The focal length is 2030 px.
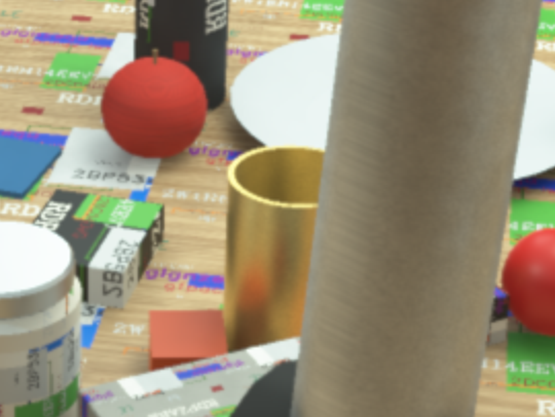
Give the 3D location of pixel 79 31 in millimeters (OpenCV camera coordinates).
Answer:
(-152, -136, 1562)

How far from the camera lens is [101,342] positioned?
1169 mm

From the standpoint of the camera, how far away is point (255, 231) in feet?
3.663

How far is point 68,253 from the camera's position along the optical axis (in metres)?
0.980

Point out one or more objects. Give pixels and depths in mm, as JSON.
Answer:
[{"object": "box", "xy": [105, 241], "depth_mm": 1220}]

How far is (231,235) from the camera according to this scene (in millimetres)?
1136

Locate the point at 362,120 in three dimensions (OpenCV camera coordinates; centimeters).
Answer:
(2.8, -3.0, 67.7)

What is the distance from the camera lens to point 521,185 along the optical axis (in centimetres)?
136.6

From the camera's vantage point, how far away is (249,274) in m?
1.131

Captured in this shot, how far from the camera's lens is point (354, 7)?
67.3 centimetres

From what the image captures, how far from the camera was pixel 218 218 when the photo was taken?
1306 millimetres
